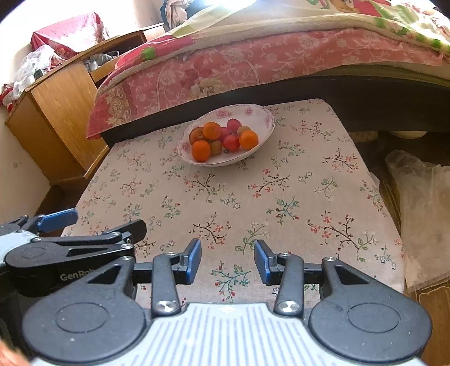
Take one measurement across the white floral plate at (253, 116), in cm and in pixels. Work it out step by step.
Physical span ≈ 17.7 cm
Opposite edges: (178, 154), (273, 117)
Apparent span = sqrt((273 - 178)^2 + (154 - 117)^2) = 102 px
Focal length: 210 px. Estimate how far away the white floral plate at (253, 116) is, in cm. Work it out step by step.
Depth = focal length * physical span / apparent span = 210 * 17.7 / 102 = 36.4 cm
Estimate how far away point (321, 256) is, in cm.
20.4
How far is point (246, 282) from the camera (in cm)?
21.4
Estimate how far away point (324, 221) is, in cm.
22.8
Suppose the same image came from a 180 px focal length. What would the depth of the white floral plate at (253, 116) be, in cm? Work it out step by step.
Depth = focal length * physical span / apparent span = 180 * 17.7 / 102 = 31.2 cm
